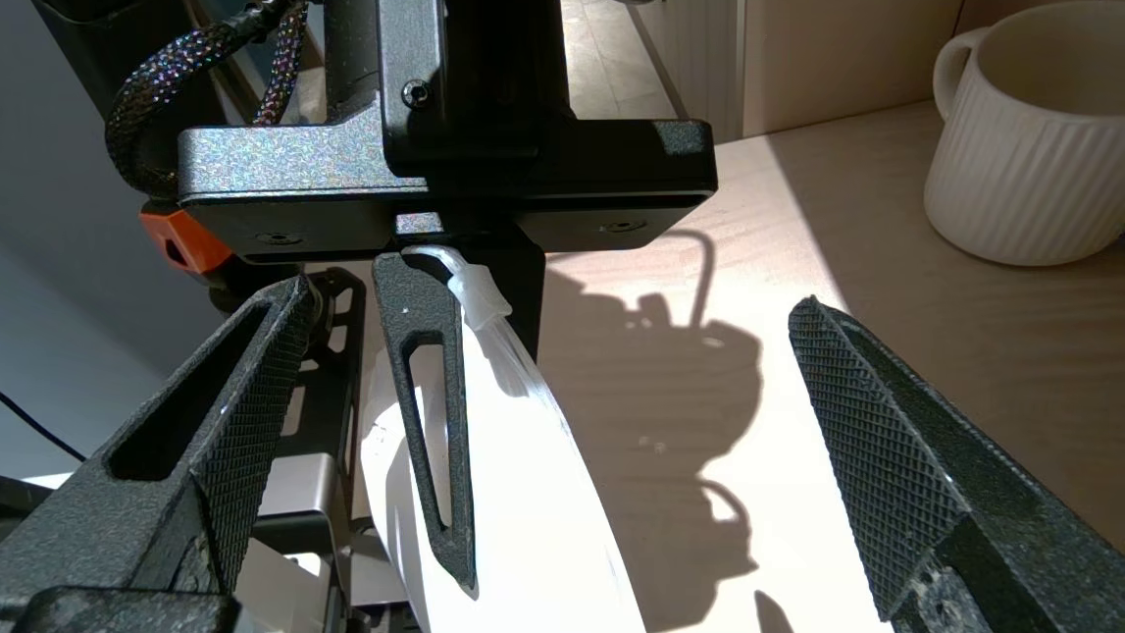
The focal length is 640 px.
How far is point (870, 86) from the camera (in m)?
0.42
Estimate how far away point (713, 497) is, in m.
0.30
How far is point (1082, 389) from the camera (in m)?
0.28
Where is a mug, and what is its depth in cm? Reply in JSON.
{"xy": [1027, 128], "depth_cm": 28.1}
